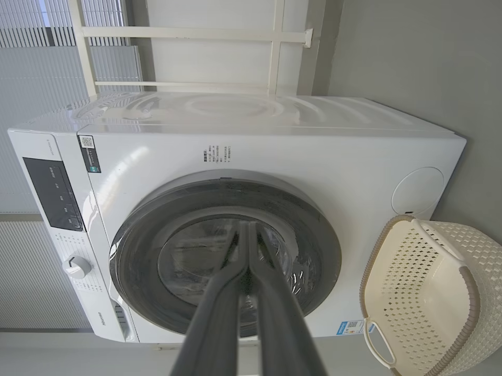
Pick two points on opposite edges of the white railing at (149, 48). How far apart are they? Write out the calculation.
Real span ≈ 77.5 cm
Edges: (77, 48), (280, 48)
Apparent span = 280 - 77 = 203 px
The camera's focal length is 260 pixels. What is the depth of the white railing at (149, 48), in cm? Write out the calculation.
Depth = focal length × real span / apparent span = 260 × 77.5 / 203 = 99.3 cm
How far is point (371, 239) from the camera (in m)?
0.537
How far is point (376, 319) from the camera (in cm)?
54.7
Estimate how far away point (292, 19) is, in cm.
101.9
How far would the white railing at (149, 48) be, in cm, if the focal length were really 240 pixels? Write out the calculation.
Depth = focal length × real span / apparent span = 240 × 77.5 / 203 = 91.6 cm
